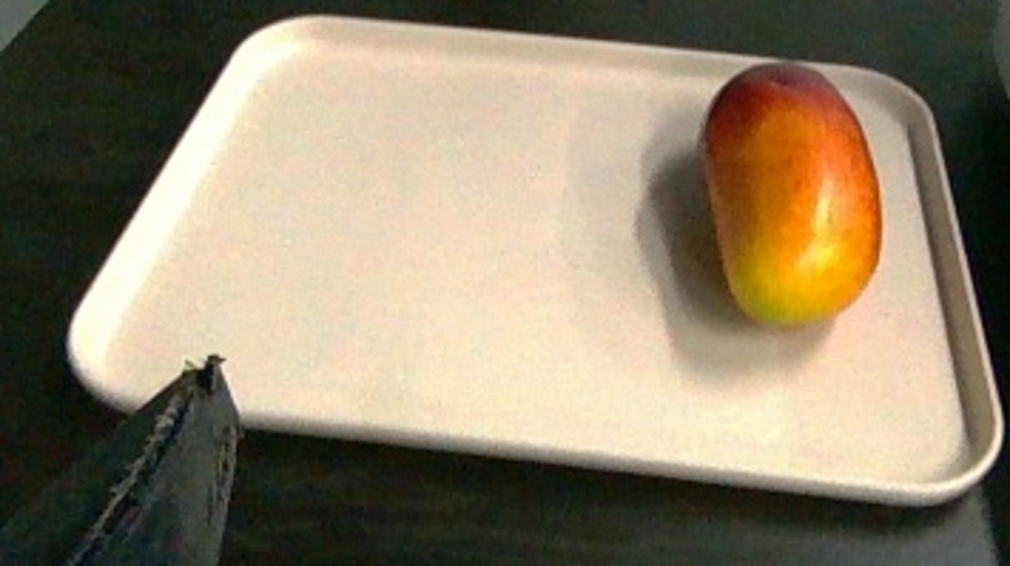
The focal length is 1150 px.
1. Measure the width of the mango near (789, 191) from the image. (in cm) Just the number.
5.8
